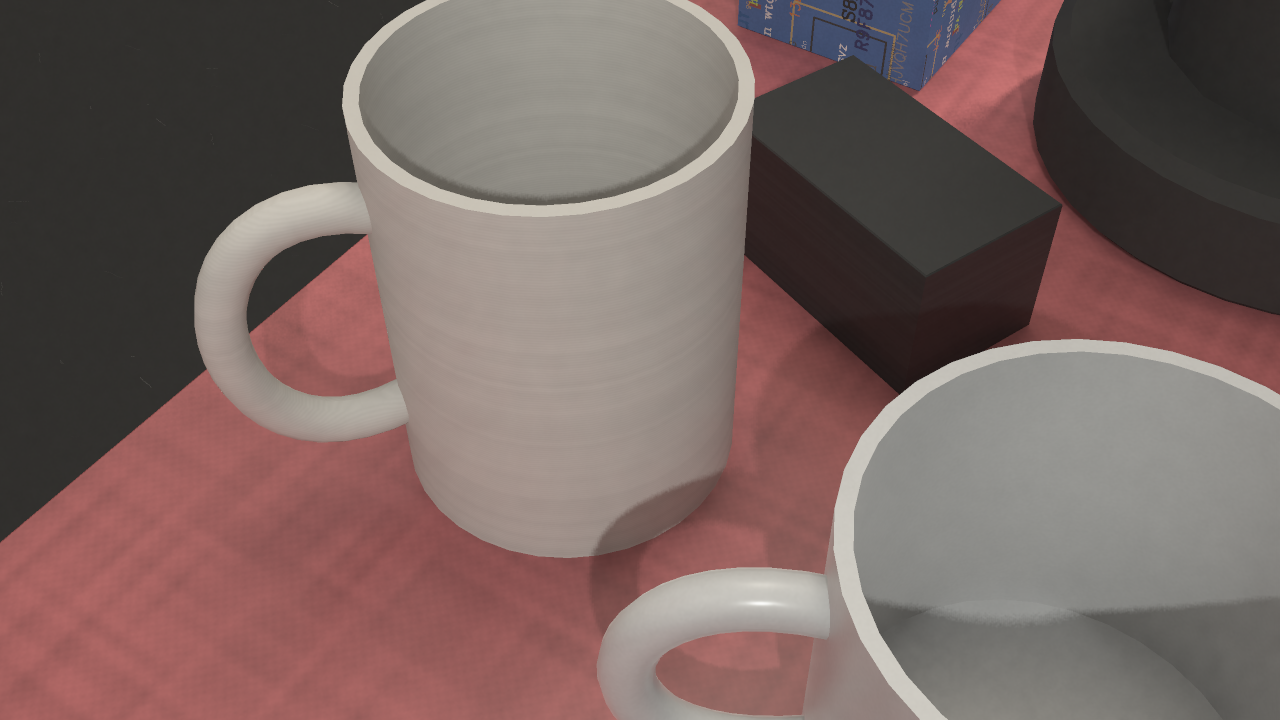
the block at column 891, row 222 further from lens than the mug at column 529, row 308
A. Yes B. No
A
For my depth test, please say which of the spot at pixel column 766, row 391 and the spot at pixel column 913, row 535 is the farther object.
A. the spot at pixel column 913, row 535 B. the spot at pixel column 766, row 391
B
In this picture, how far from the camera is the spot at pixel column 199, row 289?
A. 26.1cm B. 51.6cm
A
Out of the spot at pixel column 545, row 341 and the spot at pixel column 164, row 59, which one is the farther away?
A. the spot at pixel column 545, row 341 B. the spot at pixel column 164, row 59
B
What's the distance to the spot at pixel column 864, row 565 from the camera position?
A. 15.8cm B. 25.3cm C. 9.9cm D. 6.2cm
B
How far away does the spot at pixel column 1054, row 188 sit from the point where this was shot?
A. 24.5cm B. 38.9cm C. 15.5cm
B
